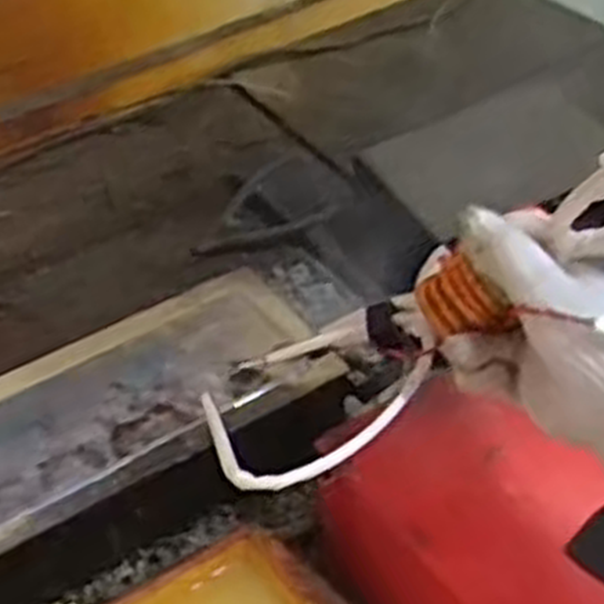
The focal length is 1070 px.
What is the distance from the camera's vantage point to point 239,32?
4.241 feet

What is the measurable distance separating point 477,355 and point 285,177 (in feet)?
1.785

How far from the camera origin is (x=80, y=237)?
1.049 meters

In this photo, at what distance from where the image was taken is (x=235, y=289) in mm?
817

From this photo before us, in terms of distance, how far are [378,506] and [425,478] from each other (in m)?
0.033

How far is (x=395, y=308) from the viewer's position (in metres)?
0.618

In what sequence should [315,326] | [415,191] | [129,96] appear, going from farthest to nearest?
[129,96]
[415,191]
[315,326]

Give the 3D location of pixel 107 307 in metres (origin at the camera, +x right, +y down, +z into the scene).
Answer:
(-0.177, 0.005, 0.962)

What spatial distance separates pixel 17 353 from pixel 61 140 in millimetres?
334

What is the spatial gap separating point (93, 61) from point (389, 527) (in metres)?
0.759

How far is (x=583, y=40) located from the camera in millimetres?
1244

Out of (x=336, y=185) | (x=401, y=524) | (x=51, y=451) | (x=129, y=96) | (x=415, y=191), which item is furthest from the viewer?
(x=129, y=96)

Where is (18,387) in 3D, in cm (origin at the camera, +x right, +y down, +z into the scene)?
(-20.2, 6.1, 75.3)

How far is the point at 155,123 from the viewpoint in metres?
1.177

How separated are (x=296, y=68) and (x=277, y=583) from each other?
2.635 feet

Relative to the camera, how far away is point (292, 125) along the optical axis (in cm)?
120.7

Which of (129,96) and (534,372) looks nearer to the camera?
(534,372)

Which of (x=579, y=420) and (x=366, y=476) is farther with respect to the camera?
(x=366, y=476)

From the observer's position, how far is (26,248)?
103.7 centimetres

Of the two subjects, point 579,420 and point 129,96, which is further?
point 129,96

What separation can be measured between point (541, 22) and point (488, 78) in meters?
0.119

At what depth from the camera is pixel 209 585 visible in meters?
0.644

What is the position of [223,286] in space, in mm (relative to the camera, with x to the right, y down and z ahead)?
(-61, -12, 822)
